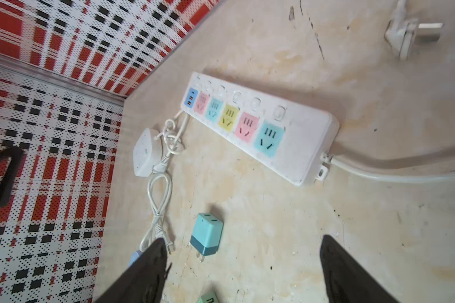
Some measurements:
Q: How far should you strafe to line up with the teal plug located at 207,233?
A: 48 millimeters left
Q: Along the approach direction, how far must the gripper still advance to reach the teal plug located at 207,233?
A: Approximately 129 millimeters
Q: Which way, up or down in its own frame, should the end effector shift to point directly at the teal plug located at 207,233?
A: Down
